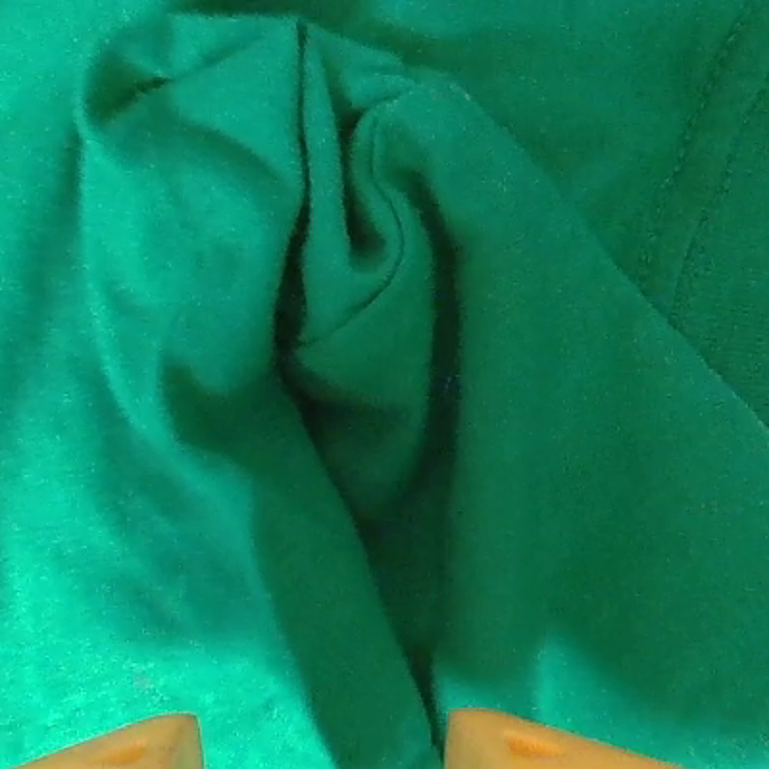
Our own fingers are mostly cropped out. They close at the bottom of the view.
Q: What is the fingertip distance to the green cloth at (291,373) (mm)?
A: Distance from the claw tips to the green cloth at (291,373) is estimated at 56 mm.
